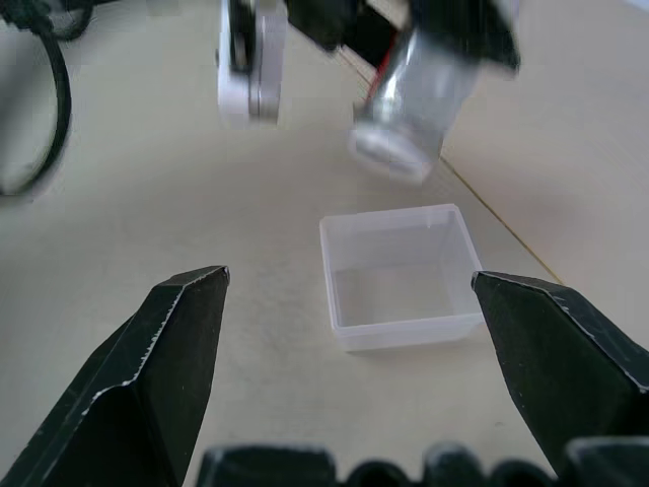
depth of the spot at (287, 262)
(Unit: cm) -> I'd estimate 30.2cm.
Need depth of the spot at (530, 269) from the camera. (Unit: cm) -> 28.2cm, roughly.
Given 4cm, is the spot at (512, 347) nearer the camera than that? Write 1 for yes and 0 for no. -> 0
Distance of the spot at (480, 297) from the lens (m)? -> It's about 0.101m away.
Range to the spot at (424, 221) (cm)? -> 25.6cm or so.
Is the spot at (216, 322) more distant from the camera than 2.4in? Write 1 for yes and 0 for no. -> 1
